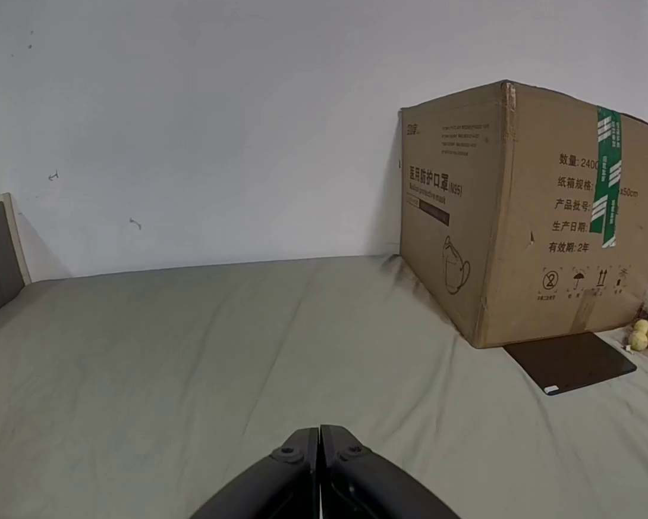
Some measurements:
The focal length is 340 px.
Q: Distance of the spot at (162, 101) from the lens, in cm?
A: 94.9 centimeters
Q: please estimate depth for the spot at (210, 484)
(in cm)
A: 34.1 centimeters
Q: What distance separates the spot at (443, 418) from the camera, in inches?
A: 17.3 inches
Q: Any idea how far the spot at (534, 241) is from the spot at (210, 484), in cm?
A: 64.2 centimeters
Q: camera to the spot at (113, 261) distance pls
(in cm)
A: 110.2 centimeters
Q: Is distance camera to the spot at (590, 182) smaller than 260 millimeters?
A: no
